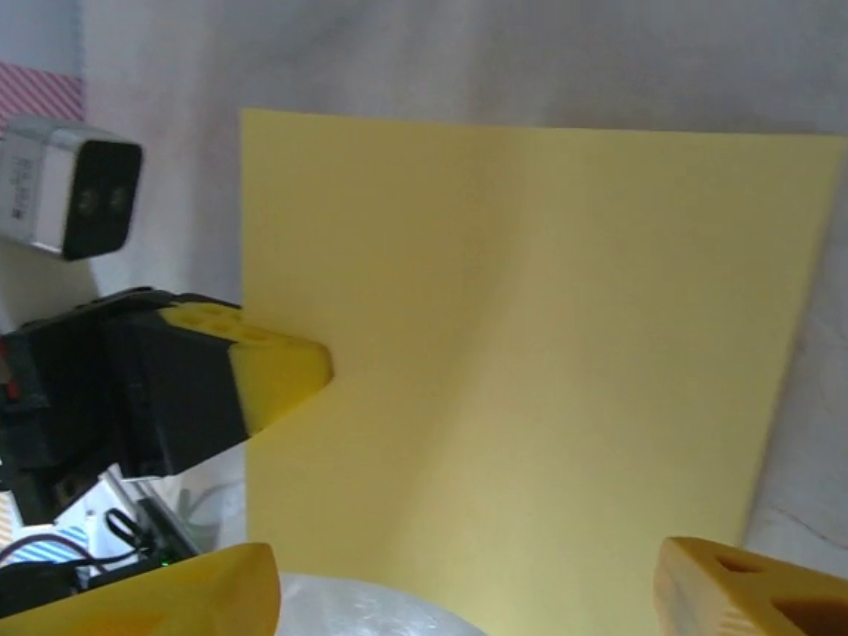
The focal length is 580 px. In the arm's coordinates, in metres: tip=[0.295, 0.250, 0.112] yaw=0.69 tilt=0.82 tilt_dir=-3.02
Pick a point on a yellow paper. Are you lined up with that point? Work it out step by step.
Yellow paper: at (555, 312)
Going straight down, the gripper lands at: (698, 459)
Error right in the image ≈ -0.047 m
Error up in the image ≈ 0.043 m
Image right, in the arm's axes = (cos(yaw), sin(yaw)) = (cos(0.69), sin(0.69)) = (0.771, 0.637)
Image up, in the arm's axes = (-sin(yaw), cos(yaw)) = (-0.637, 0.771)
Move = error right · image right + error up · image up = -0.047 · (0.771, 0.637) + 0.043 · (-0.637, 0.771) = (-0.064, 0.003) m
Goal = tip + move = (0.295, 0.250) + (-0.064, 0.003) = (0.231, 0.253) m
Distance to move = √((-0.064)² + 0.003²) = 0.064 m
Lined up (within 0.02 m)? 0.064 ≥ 0.02, so no
